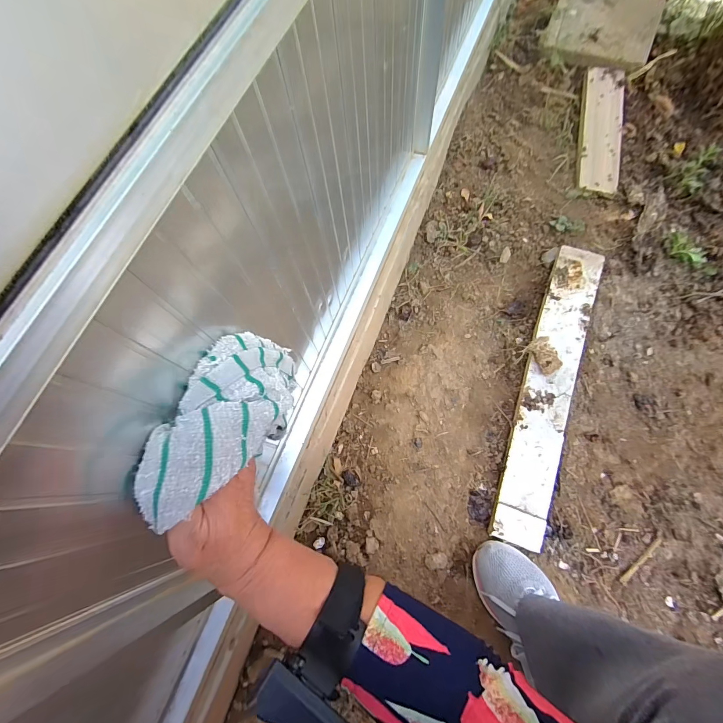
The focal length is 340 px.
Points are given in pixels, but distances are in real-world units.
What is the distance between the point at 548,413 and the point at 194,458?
563mm

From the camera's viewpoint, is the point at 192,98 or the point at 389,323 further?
the point at 389,323

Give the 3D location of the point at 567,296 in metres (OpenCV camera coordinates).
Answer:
(0.372, -0.117, 0.617)

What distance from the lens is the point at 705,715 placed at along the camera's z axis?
0.167 m

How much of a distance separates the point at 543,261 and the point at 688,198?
32.9cm

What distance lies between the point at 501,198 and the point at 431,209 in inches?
5.64

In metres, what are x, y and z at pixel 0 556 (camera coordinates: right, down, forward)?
(-0.279, 0.150, 0.264)

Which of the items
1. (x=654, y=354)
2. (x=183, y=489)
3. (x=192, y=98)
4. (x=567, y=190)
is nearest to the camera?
(x=192, y=98)

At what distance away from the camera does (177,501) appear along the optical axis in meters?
0.209

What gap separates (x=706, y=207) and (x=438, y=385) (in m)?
0.642

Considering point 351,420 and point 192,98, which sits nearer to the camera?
point 192,98

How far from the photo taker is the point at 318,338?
0.496 m

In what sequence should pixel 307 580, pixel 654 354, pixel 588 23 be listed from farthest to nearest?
pixel 588 23 → pixel 654 354 → pixel 307 580

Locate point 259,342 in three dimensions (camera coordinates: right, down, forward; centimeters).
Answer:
(-8.4, -1.6, 28.2)

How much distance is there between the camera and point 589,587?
0.519 meters

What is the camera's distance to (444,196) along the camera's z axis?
2.373 feet

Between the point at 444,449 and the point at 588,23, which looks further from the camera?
the point at 588,23

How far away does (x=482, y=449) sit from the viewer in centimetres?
59.4

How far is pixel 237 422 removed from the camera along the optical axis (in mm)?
228

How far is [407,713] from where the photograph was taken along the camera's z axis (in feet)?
0.749

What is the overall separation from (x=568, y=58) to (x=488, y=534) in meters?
1.063

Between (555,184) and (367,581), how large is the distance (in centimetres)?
82.3

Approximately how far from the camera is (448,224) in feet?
2.306
